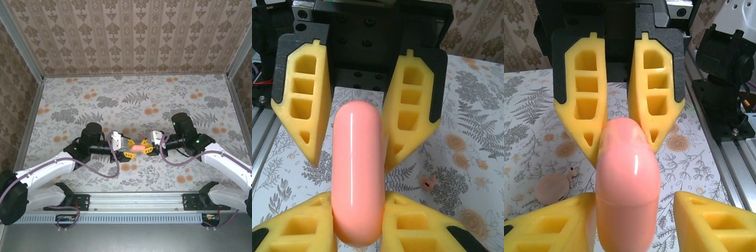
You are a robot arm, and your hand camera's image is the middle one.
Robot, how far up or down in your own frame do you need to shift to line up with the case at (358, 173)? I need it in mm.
up: 24
